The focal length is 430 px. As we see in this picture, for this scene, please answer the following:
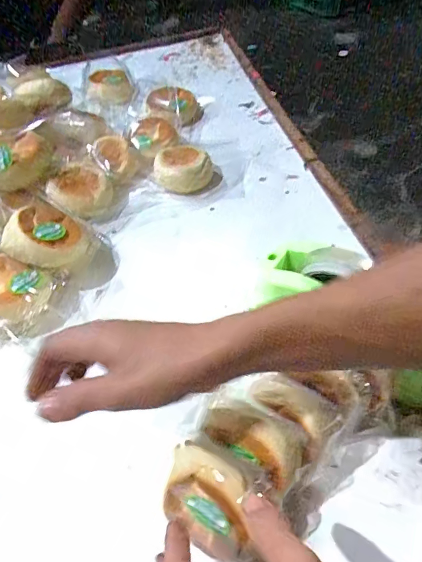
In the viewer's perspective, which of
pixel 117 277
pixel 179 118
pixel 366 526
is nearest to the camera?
pixel 366 526

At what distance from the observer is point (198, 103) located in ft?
2.775

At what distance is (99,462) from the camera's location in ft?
1.333

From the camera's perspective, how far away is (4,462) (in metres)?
0.412

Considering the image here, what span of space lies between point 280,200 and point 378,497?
0.418 m

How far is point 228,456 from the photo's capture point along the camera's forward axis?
0.324 meters

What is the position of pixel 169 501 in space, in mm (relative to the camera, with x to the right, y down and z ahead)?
(-32, 172, 334)

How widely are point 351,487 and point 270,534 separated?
0.191 metres

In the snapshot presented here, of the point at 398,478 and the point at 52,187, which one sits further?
the point at 52,187

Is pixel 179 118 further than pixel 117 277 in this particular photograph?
Yes

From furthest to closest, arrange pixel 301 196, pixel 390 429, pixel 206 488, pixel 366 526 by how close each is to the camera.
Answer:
pixel 301 196, pixel 390 429, pixel 366 526, pixel 206 488

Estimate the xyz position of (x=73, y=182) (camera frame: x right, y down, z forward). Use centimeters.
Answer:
(-20.1, -14.4, 63.0)

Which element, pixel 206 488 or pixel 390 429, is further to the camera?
pixel 390 429

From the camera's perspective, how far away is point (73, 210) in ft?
1.998

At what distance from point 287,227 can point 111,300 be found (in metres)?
0.267

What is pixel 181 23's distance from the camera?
3.626ft

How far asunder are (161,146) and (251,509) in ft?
1.897

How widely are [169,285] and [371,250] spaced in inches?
10.47

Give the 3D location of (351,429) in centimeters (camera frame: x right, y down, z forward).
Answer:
(13.4, 14.2, 40.9)

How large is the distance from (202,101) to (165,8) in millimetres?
433

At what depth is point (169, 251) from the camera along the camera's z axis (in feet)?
1.965

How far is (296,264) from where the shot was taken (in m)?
0.419

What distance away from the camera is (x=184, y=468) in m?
0.319
